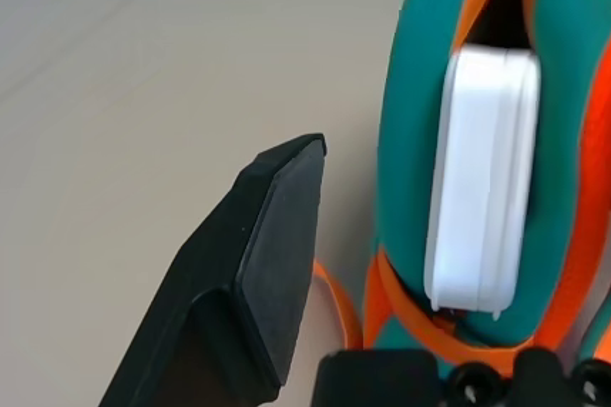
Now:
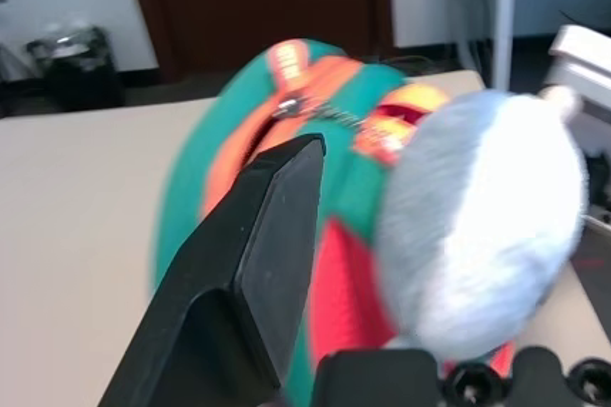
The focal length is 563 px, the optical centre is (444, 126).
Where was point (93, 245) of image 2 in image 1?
[265, 71]
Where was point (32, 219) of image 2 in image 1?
[214, 36]
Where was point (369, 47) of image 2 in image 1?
hidden
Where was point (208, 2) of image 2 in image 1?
out of view
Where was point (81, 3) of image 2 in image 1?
out of view
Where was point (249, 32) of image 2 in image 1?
out of view
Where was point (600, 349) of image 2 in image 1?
out of view
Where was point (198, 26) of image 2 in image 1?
out of view
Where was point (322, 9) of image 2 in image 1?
out of view
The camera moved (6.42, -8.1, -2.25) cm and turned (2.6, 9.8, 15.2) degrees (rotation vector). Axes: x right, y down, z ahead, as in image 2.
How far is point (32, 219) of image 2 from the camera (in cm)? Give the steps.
Same point in image 1: (214, 36)
Lens distortion: too large to triangulate
Estimated depth ≈ 53.7 cm
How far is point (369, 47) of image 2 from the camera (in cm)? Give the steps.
Same point in image 1: hidden, so can't triangulate
Estimated depth ≈ 247.6 cm
